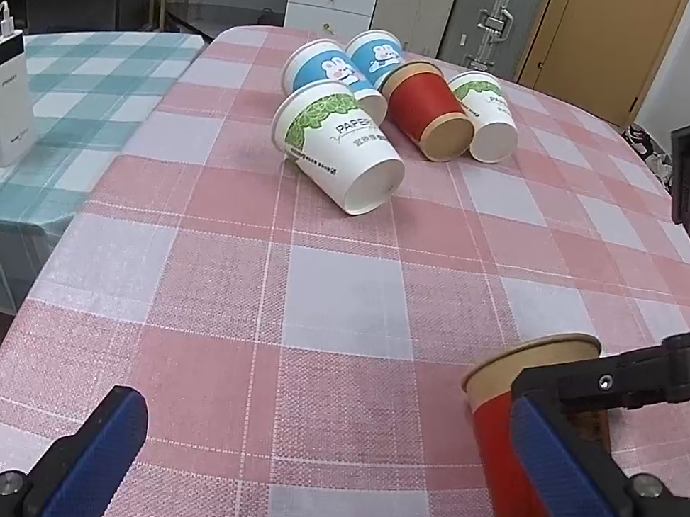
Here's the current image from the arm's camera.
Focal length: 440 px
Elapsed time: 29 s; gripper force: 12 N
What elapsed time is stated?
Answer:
29 s
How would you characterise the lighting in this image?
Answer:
Fairly bright and even
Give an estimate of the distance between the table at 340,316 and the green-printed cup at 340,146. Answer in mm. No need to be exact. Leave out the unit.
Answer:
127
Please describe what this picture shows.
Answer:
The picture shows several paper cups lying on a table with a pink and white checked cloth, with gripper fingers visible in the foreground.
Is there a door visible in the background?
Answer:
Yes, a brown door is visible in the background.
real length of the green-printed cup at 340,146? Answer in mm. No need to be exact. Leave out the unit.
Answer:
115
